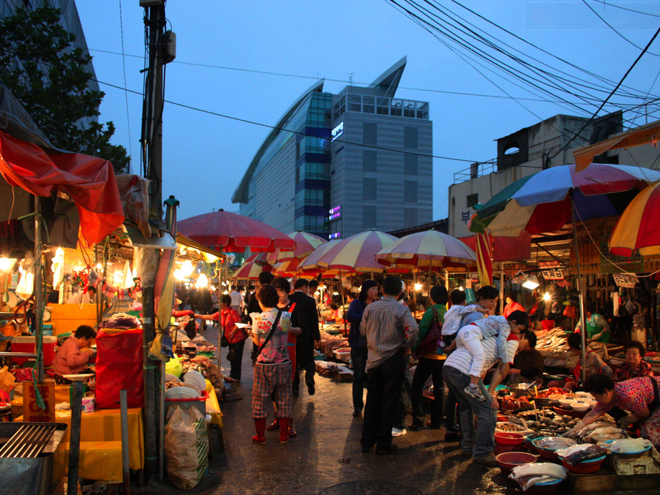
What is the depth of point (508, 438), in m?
5.285
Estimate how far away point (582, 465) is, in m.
4.348
